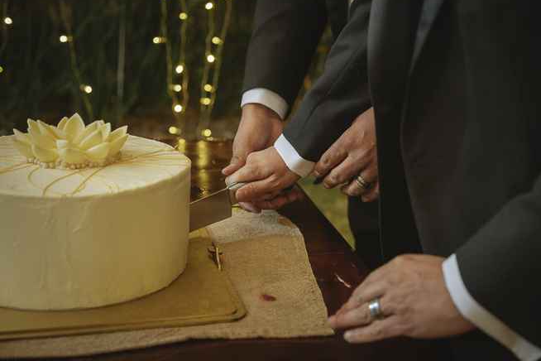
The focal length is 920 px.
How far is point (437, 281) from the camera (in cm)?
92.7
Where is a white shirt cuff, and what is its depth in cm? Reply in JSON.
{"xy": [265, 100], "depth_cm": 139.5}
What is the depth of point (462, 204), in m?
0.980
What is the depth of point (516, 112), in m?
0.937
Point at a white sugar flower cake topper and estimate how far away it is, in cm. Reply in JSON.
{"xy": [70, 143], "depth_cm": 105.6}
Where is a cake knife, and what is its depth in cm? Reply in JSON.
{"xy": [213, 207], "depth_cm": 123.0}
